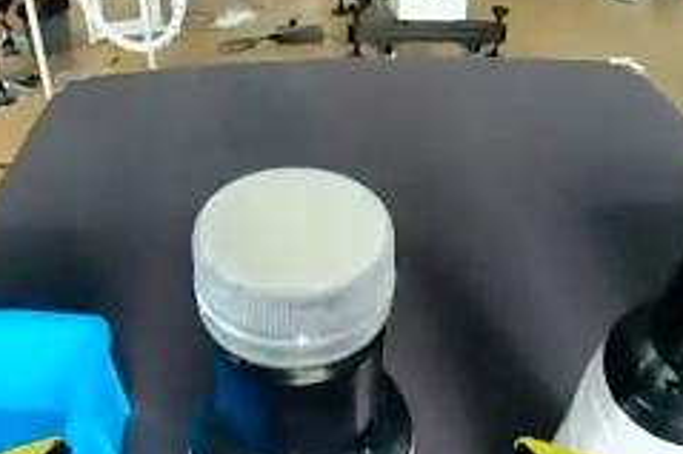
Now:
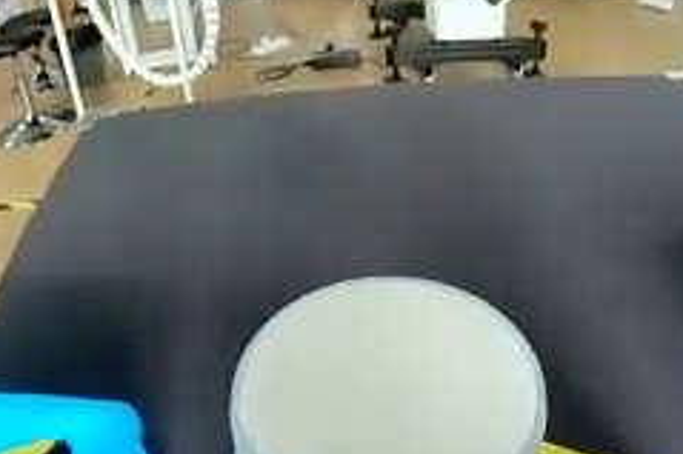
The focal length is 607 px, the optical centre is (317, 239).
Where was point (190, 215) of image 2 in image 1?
[155, 170]
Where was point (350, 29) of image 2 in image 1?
[313, 5]
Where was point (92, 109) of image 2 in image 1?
[62, 74]
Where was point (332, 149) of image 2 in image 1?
[289, 115]
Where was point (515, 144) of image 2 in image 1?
[459, 116]
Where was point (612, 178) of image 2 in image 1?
[548, 151]
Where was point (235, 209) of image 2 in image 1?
[197, 166]
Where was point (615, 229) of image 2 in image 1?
[547, 196]
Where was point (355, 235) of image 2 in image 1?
hidden
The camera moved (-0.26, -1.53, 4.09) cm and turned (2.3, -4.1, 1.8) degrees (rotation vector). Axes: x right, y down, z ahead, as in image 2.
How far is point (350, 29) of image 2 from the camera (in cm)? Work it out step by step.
In image 1: (313, 5)
Lens distortion: too large to triangulate
Depth ≈ 300.2 cm
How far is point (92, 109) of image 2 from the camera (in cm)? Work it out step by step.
In image 1: (62, 74)
Lens distortion: too large to triangulate
Depth ≈ 244.6 cm
